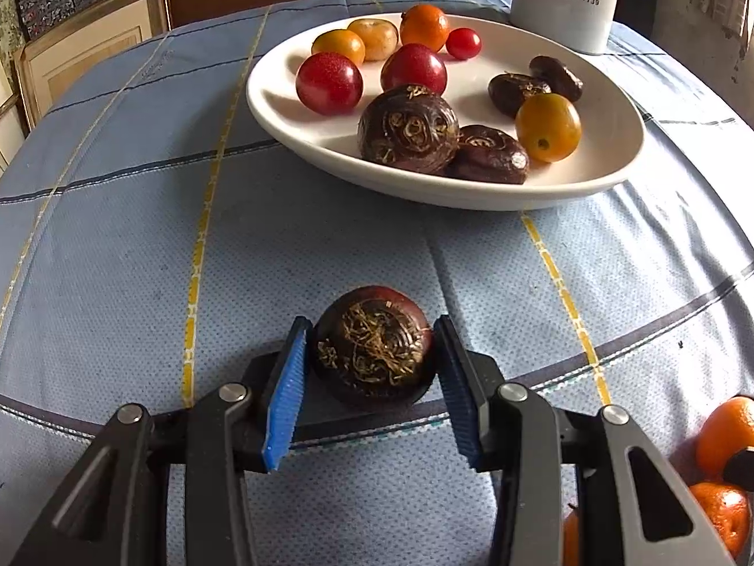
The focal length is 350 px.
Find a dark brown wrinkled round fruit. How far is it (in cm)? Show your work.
Location: (372, 360)
Opposite edges: (316, 348), (429, 348)
Size in the image = 429 - 316 = 113 px
Physical size ≈ 3.5 cm
Depth = focal length · physical size / size in the image = 350 · 3.5 / 113 = 10.8 cm
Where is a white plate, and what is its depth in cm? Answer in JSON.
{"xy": [613, 127], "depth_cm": 18.2}
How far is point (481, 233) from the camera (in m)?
0.156
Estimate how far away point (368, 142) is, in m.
0.136
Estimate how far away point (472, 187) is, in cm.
11.9
